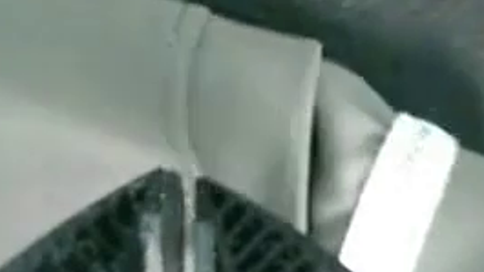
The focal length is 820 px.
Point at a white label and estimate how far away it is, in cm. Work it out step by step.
Position in the image: (406, 185)
Endpoints: (360, 197), (431, 222)
Apparent size = sqrt((431 - 360)^2 + (222 - 197)^2) = 75 px
Physical size: about 1.3 cm
Depth = focal length * physical size / apparent size = 820 * 1.3 / 75 = 14.2 cm
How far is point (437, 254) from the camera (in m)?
0.142
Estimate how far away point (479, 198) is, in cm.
14.2
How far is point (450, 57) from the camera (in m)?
0.152
